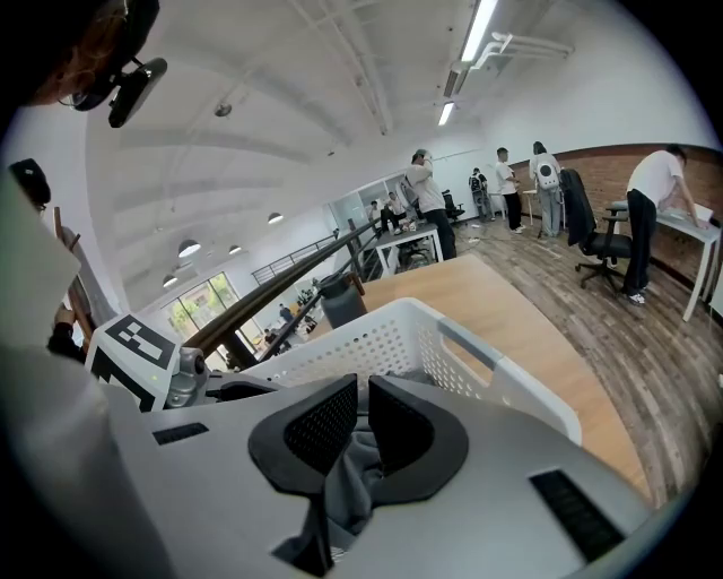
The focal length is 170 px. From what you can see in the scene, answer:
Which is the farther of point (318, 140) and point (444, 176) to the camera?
point (444, 176)

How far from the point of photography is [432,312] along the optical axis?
20.4 cm

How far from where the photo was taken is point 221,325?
1.520ft

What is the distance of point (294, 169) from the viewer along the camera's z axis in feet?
13.432

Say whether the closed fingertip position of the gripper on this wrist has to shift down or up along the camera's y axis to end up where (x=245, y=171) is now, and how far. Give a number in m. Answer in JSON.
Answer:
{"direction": "up", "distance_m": 2.868}

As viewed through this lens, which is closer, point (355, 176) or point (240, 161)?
point (240, 161)

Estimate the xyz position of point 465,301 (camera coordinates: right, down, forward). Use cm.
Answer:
(35.5, 3.0, 54.5)

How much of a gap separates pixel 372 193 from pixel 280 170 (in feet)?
9.338

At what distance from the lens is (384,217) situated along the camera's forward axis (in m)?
2.964

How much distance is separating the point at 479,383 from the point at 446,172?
5694 millimetres

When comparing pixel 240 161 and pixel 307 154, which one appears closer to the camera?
pixel 240 161

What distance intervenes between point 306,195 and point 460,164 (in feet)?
15.453

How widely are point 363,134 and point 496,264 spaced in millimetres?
4703

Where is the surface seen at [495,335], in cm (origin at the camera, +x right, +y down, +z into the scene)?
(34.1, 11.1, 37.5)

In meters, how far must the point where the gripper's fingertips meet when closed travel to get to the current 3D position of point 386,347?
0.169

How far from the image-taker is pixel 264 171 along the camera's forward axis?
136.61 inches

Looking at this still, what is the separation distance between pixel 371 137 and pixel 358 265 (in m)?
4.789

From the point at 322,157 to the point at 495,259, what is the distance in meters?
5.288

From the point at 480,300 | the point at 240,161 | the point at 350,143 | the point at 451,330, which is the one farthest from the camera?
the point at 350,143

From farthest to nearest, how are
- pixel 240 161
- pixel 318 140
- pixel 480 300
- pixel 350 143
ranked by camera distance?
pixel 350 143 → pixel 318 140 → pixel 240 161 → pixel 480 300

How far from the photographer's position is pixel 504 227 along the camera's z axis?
2954mm

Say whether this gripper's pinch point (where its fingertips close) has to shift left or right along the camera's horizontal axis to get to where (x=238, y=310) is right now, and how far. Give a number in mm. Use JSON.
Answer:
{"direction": "left", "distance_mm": 438}

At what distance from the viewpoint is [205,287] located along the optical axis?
194.95 inches

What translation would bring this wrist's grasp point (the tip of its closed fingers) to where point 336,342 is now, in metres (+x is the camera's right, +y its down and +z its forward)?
(-0.033, 0.019, 0.137)

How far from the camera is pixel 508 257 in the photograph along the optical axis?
202.5 cm

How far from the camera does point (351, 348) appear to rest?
25.2 cm

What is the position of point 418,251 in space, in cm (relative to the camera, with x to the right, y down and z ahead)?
(108.1, -80.9, 324.9)
